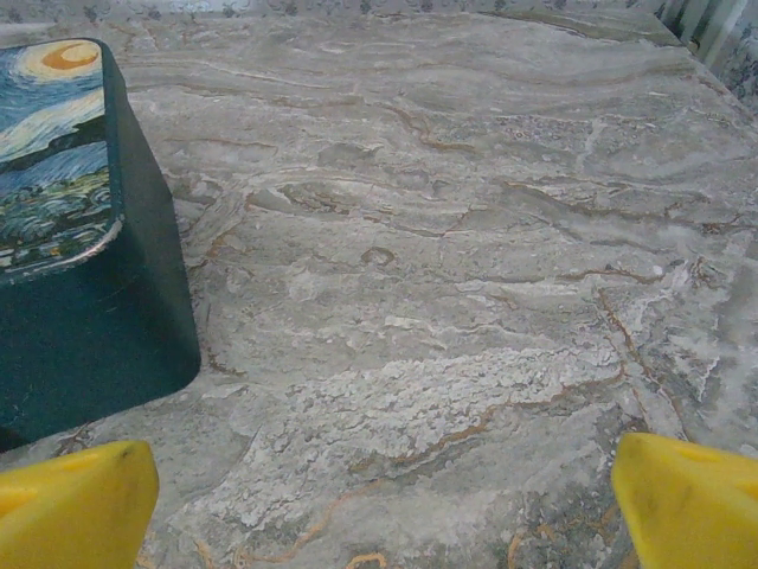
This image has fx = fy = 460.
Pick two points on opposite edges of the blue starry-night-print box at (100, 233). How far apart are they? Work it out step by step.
Real size: about 14.1 cm
Edges: (100, 43), (100, 417)
Apparent size = 417 - 43 = 374 px
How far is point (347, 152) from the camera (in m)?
0.259
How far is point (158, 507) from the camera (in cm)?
14.5
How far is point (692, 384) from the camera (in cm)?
16.9
